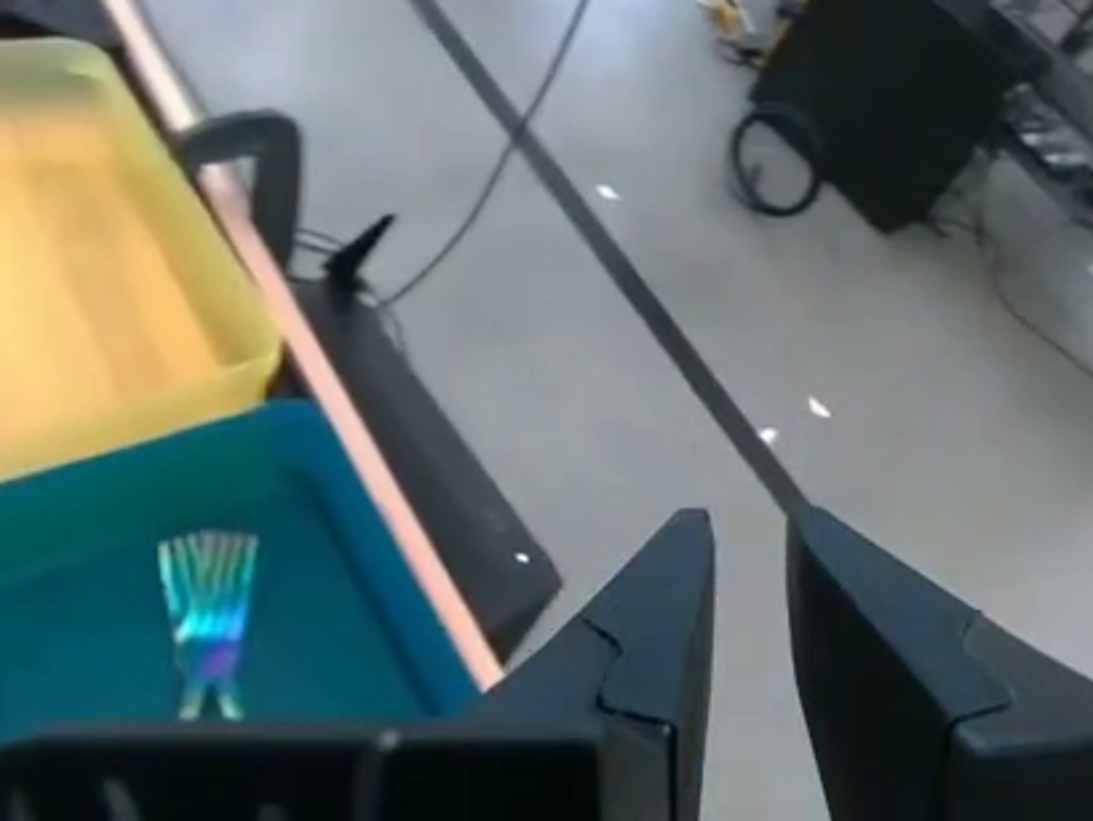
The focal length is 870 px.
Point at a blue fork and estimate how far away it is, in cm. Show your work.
Location: (204, 557)
Opposite edges: (208, 533), (208, 696)
Size in the image = 696 − 533 = 163 px
Physical size ≈ 7.7 cm
Depth = focal length × physical size / size in the image = 870 × 7.7 / 163 = 41.1 cm
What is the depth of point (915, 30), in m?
2.04
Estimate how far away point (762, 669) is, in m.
1.48
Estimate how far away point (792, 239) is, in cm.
222.3
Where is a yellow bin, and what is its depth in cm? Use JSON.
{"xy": [49, 322], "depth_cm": 46.5}
